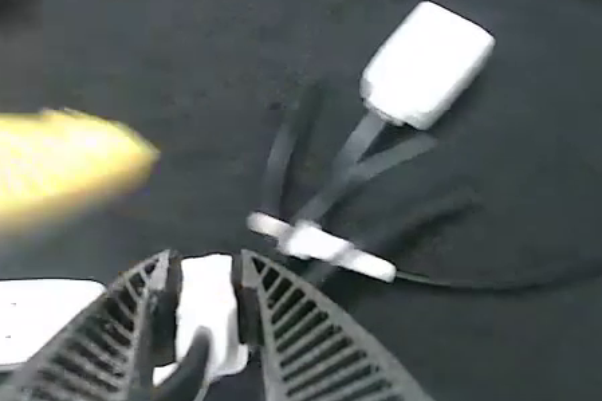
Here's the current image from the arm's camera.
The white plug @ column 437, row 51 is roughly 1.5 in across.
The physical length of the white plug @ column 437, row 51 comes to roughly 2.2 in.
